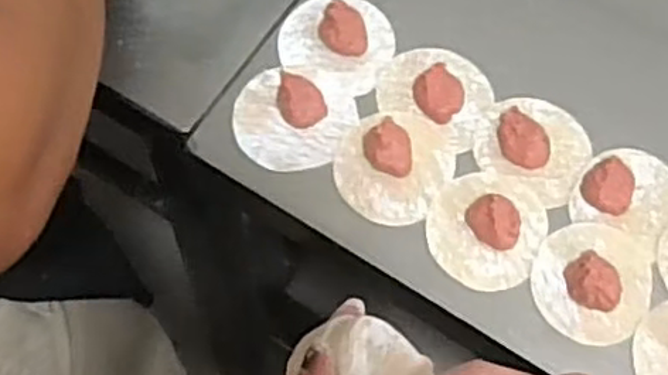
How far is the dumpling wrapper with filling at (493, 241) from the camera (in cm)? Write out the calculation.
Endpoints: (424, 234), (548, 234)
Physical span ≈ 8.3 cm
Span in pixels = 548 - 424 = 124 px
Focal length ≈ 880 px
Depth = focal length × physical span / span in pixels = 880 × 8.3 / 124 = 58.9 cm
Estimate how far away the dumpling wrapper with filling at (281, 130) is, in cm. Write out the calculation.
Endpoints: (230, 118), (358, 118)
Physical span ≈ 8.9 cm
Span in pixels = 358 - 230 = 128 px
Depth = focal length × physical span / span in pixels = 880 × 8.9 / 128 = 61.2 cm
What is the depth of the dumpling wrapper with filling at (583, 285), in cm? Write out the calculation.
Endpoints: (591, 222), (591, 347)
Physical span ≈ 8.2 cm
Span in pixels = 347 - 222 = 125 px
Depth = focal length × physical span / span in pixels = 880 × 8.2 / 125 = 57.7 cm
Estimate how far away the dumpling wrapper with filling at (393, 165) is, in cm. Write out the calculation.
Endpoints: (422, 121), (357, 215)
Physical span ≈ 7.8 cm
Span in pixels = √((422 - 357)² + (215 - 121)²) = 114 px
Depth = focal length × physical span / span in pixels = 880 × 7.8 / 114 = 60.2 cm
